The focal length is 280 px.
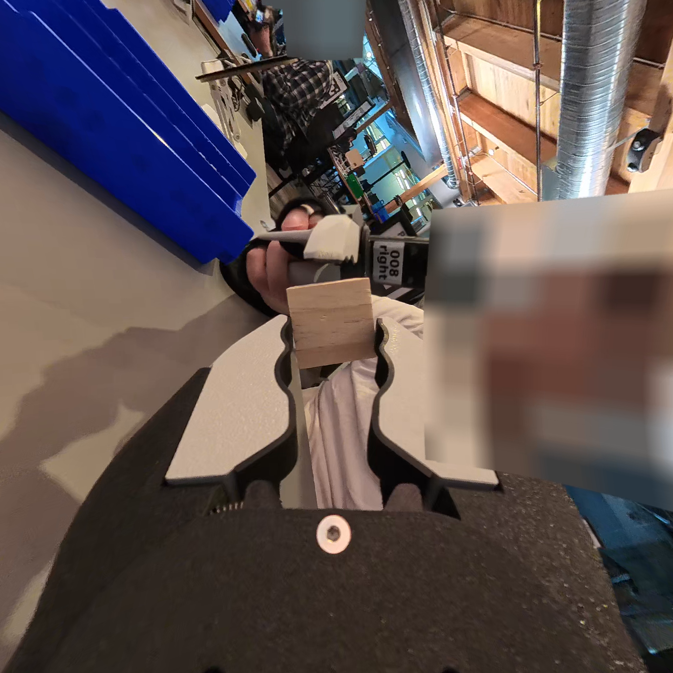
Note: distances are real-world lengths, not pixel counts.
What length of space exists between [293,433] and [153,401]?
25.4 centimetres

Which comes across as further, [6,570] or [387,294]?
[387,294]

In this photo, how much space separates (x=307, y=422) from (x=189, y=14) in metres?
1.617

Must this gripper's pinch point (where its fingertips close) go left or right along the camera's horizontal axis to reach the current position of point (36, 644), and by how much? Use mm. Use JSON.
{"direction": "left", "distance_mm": 42}

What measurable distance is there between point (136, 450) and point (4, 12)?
15.40 inches

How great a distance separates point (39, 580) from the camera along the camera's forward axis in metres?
0.162

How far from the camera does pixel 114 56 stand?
386mm

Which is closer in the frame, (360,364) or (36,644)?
(36,644)

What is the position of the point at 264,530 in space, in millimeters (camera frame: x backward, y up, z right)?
(-50, -34, -13)

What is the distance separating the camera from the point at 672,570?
3901 mm

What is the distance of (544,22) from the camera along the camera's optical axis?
3.007 m

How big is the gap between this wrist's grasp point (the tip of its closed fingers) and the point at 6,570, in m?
0.225

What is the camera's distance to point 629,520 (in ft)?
14.134

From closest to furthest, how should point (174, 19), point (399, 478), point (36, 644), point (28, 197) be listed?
point (36, 644), point (399, 478), point (28, 197), point (174, 19)

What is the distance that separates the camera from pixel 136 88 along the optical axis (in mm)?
409

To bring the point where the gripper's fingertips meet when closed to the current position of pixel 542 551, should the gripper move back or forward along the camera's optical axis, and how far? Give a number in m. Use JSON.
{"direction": "back", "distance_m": 0.093}

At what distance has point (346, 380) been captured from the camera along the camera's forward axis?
1.698ft

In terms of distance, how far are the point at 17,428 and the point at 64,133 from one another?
0.969ft

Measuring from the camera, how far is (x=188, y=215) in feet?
1.200

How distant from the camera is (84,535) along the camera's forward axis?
0.052 metres

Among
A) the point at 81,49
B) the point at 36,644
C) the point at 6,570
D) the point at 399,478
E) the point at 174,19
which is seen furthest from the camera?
the point at 174,19

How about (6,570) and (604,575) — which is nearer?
(604,575)

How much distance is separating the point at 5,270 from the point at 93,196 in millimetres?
150

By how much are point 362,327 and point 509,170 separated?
6294 millimetres

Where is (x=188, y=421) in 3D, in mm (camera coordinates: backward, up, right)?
(-74, -22, -39)

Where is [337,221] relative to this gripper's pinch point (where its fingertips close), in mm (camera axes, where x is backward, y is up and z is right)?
(-15, 57, 2)

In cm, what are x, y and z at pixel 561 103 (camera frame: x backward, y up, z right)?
(-234.1, 193.4, 186.7)
